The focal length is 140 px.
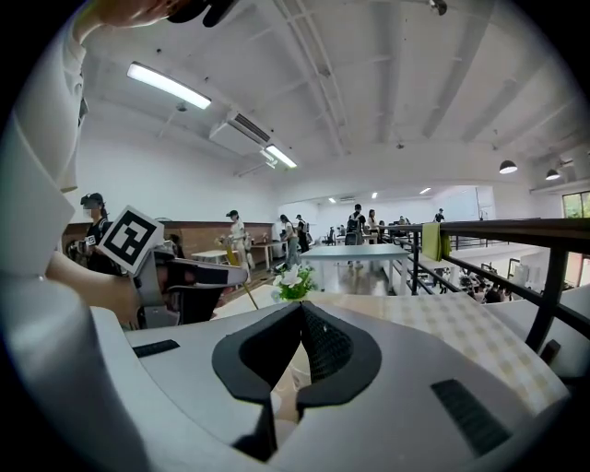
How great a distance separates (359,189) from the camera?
389.3 centimetres

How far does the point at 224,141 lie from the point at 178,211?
1665 millimetres

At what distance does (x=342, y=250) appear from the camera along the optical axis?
5.602ft

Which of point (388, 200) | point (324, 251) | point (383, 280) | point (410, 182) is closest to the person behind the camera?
point (324, 251)

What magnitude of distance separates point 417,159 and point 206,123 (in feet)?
17.47

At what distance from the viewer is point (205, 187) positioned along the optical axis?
2.80m

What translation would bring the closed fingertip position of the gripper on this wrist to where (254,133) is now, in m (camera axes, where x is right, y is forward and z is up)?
(-0.764, 1.857, 1.773)

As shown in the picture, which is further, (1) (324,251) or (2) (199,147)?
(2) (199,147)

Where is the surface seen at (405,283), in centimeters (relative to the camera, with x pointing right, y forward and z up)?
(104.3, 117.6, -47.5)

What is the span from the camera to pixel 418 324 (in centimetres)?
29.7

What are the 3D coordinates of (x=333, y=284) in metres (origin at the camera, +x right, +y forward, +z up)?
(0.587, 2.446, -0.883)

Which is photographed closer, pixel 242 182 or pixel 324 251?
pixel 324 251

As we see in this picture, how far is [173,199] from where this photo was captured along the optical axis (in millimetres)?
2195

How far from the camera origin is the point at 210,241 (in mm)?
2961

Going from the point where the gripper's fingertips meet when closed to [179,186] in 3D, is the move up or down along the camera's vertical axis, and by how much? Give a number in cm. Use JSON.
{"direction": "up", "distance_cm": 108.1}

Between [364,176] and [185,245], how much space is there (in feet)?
16.21

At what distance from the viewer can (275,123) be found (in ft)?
8.15

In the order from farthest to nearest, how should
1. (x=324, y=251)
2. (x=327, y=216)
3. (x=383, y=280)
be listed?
1. (x=327, y=216)
2. (x=383, y=280)
3. (x=324, y=251)

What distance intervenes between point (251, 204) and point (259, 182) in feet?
2.88

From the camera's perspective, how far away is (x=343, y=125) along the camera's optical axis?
257.3cm

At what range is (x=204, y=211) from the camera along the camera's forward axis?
2817 millimetres

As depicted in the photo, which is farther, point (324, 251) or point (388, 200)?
point (388, 200)

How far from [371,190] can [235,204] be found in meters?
3.86

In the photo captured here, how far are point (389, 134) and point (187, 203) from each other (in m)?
5.00

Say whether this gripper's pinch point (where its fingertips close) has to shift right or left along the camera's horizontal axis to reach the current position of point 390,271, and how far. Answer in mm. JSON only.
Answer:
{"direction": "right", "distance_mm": 1348}

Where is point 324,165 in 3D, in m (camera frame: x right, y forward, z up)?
(0.766, 4.185, 2.276)

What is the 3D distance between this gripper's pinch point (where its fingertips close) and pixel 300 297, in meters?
0.34
